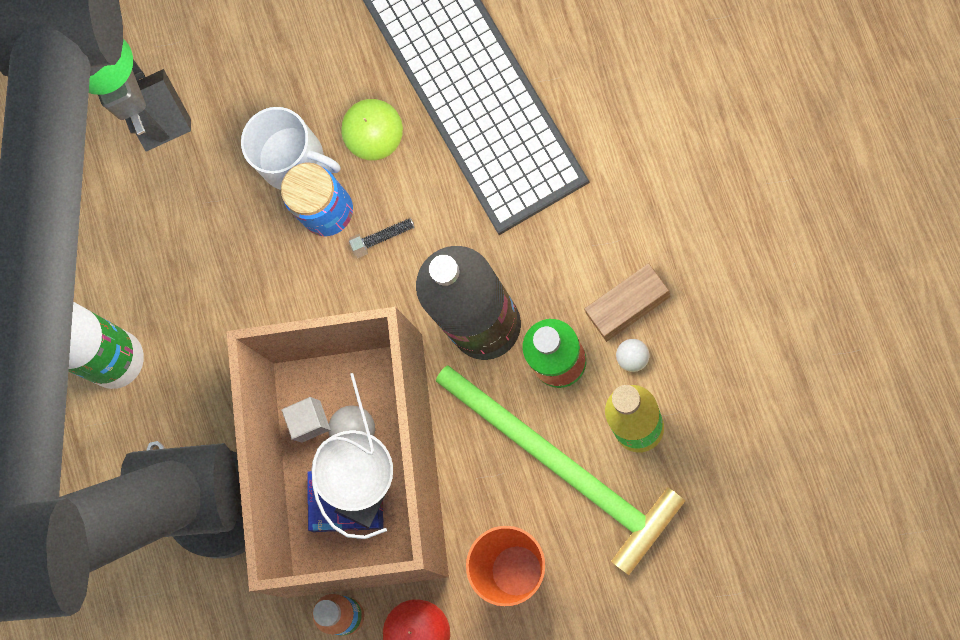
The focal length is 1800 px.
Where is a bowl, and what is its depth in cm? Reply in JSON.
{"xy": [353, 472], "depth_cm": 212.3}
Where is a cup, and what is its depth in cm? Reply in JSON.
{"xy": [505, 566], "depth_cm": 214.8}
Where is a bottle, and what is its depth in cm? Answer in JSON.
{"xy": [554, 353], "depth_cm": 206.5}
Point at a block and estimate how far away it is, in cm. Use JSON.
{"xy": [627, 302], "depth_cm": 215.4}
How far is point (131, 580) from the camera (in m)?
2.217
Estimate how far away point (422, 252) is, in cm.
224.4
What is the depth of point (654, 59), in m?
2.248
